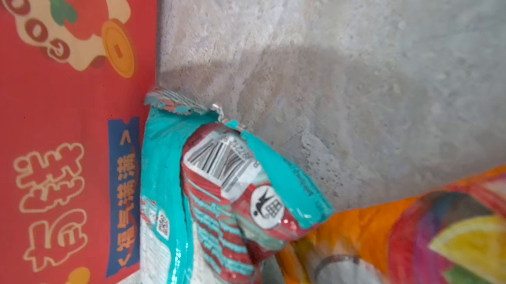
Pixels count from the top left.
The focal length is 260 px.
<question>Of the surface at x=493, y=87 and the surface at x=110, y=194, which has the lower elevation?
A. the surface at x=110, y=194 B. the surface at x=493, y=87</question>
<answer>B. the surface at x=493, y=87</answer>
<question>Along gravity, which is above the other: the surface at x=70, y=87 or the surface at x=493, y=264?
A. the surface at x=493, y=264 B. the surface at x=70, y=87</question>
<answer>B. the surface at x=70, y=87</answer>
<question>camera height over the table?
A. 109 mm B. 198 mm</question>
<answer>A. 109 mm</answer>
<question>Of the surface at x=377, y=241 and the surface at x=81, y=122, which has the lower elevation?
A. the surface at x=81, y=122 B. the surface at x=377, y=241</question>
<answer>B. the surface at x=377, y=241</answer>
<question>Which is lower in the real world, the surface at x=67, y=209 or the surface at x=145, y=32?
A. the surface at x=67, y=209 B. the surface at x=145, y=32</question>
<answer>B. the surface at x=145, y=32</answer>
